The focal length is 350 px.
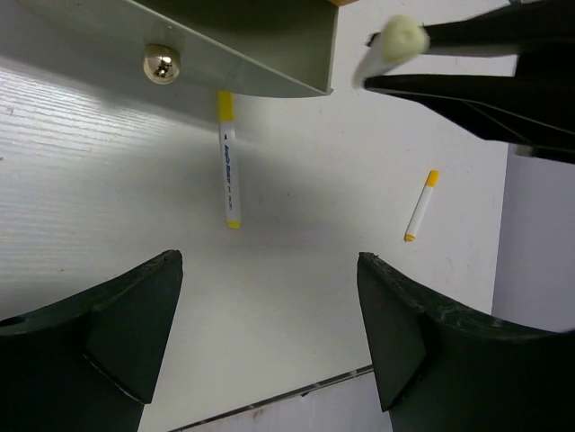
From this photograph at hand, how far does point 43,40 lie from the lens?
218 millimetres

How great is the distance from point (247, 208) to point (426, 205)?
32.7 centimetres

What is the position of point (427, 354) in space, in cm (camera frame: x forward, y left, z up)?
(7.7, -3.2, -2.9)

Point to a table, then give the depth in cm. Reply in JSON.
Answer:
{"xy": [292, 189], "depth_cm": 36.1}

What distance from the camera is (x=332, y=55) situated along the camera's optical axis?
25.0 cm

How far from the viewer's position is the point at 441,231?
0.579m

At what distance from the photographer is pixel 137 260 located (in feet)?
0.875

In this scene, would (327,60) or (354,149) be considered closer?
(327,60)

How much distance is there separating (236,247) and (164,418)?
0.155 meters

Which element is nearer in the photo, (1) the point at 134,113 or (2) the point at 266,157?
(1) the point at 134,113

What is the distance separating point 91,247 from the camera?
0.245m

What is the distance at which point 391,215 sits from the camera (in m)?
0.480

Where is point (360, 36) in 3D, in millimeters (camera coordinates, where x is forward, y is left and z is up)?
(411, -94, 214)

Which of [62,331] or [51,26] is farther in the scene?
[51,26]

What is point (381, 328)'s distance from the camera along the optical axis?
11.2 cm

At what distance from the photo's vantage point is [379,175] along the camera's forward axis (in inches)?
17.97

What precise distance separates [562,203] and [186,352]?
78.7 cm

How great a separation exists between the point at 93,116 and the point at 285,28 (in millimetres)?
151
